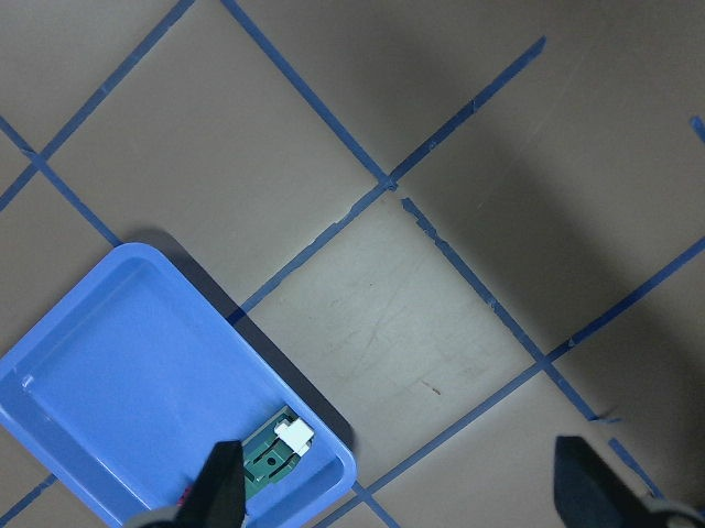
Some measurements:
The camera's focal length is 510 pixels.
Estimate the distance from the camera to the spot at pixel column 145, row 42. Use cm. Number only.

46.1

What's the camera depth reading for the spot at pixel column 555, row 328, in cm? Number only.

50.1

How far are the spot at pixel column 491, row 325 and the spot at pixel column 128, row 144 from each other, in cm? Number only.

39.1

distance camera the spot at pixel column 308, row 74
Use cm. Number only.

46.0

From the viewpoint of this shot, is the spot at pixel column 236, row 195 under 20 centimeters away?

no

